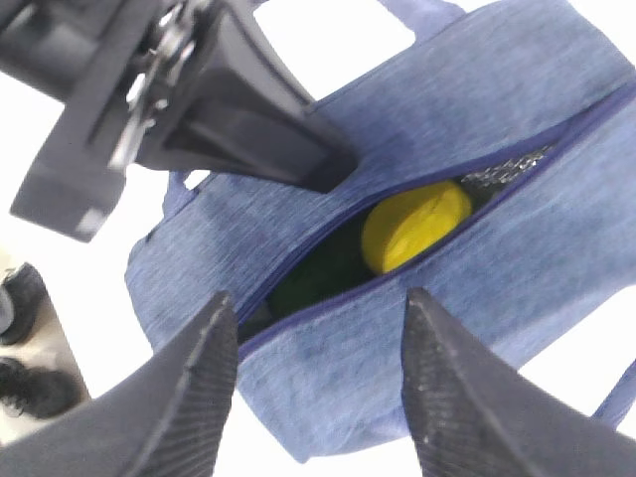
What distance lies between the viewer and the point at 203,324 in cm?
10.0

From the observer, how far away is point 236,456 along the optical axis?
322 mm

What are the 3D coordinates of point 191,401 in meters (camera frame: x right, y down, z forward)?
(-0.021, 0.030, 0.081)

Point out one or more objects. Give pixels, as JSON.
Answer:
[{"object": "yellow lemon", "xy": [415, 227]}, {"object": "dark green cucumber", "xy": [323, 273]}]

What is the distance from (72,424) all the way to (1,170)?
479 millimetres

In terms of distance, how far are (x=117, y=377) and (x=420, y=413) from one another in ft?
1.058

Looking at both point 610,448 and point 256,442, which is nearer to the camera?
point 610,448

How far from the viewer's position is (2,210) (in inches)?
17.51

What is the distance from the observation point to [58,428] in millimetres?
67

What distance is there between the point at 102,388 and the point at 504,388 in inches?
14.11

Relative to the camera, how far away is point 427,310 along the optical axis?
4.13 inches

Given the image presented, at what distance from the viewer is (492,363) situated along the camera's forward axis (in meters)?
0.086

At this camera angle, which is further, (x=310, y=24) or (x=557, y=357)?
(x=310, y=24)

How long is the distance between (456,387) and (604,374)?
0.796ft

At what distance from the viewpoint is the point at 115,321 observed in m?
0.377

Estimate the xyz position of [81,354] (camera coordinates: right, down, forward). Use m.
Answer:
(-0.183, 0.103, 0.377)

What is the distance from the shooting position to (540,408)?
7.1 cm

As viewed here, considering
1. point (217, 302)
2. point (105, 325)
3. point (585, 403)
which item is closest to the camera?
point (217, 302)
